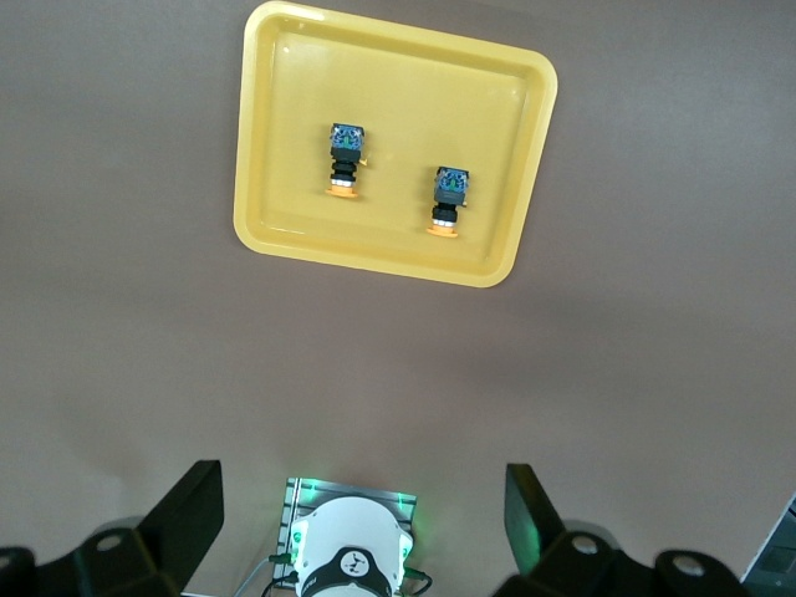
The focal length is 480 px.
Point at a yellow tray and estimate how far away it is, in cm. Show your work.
Pixel: (435, 98)
Opposite edges: (240, 121), (534, 176)
Size in the image = √((534 - 240)² + (176 - 121)²) = 299 px
Actual size ≈ 33.0 cm
Distance = focal length × actual size / size in the image = 480 × 33.0 / 299 = 53.0 cm
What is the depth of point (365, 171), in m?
0.565
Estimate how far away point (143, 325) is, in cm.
62.3
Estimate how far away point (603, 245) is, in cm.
60.1
